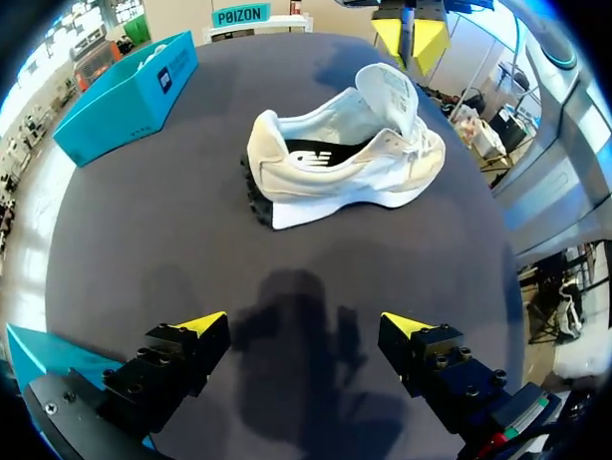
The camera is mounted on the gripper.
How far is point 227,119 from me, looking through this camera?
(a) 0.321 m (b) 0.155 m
a
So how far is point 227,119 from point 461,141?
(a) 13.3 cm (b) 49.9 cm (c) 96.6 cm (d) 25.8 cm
b
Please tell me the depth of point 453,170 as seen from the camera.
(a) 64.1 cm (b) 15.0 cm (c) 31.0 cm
c
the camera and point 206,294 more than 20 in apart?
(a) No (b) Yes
a
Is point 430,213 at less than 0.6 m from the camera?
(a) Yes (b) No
a
